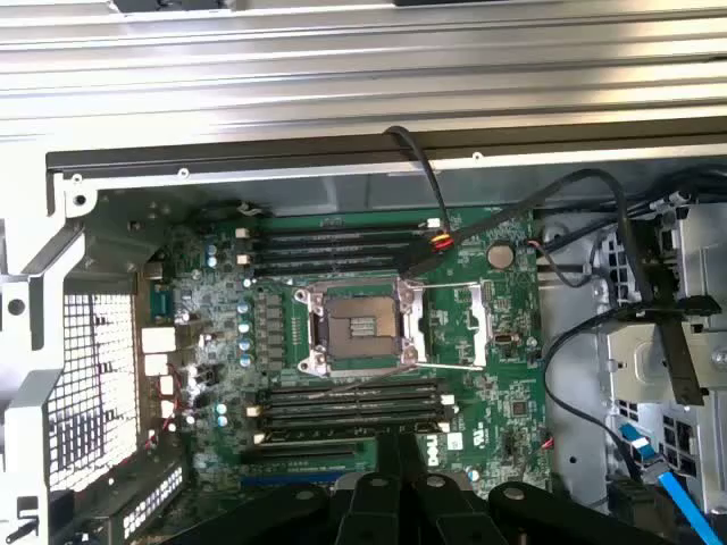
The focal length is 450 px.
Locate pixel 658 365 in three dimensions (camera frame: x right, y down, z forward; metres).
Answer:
(0.185, 0.055, 0.276)

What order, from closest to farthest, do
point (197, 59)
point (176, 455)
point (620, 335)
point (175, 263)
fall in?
point (620, 335)
point (176, 455)
point (175, 263)
point (197, 59)

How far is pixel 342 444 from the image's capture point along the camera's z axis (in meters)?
0.349

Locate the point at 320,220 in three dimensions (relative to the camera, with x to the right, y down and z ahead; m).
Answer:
(-0.034, -0.046, 0.360)

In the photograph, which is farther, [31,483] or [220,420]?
[220,420]

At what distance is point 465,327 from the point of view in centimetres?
36.0

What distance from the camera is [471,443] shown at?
35.6cm

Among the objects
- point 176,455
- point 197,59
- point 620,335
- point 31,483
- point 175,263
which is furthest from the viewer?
point 197,59

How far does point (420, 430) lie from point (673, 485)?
15.6 centimetres

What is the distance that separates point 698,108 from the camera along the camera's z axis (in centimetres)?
39.4

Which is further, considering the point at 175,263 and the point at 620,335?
the point at 175,263

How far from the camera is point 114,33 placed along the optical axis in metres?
0.384

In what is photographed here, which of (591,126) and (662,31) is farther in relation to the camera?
(662,31)

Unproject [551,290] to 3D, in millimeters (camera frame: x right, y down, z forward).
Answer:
(159, 10, 375)

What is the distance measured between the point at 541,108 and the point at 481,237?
0.136 m

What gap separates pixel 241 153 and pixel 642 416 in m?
0.336

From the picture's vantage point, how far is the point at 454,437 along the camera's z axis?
1.168ft

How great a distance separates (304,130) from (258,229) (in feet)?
0.331

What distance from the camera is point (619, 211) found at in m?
0.264

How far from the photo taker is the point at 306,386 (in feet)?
1.157

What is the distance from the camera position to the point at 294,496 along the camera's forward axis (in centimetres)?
9.9

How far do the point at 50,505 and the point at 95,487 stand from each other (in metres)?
0.058

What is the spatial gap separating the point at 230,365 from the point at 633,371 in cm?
28.6
